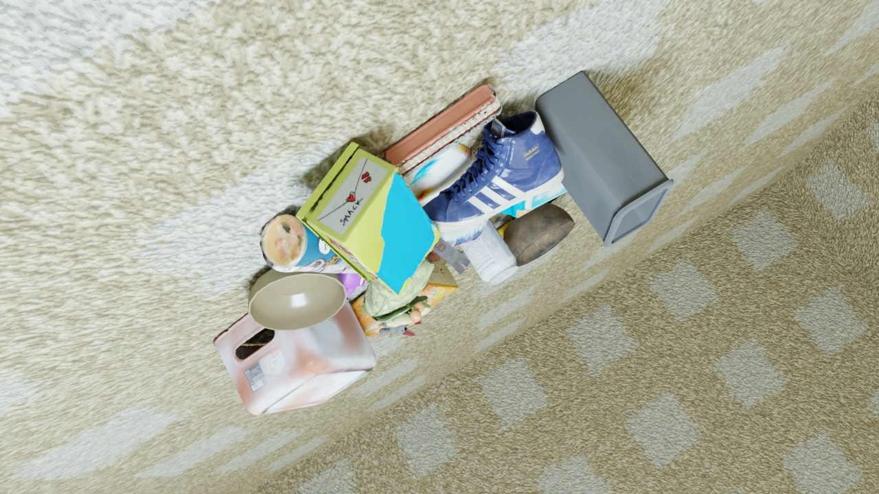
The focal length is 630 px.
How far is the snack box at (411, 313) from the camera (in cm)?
131.6
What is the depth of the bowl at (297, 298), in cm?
99.3
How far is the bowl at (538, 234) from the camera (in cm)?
135.9
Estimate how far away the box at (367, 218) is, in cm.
84.2
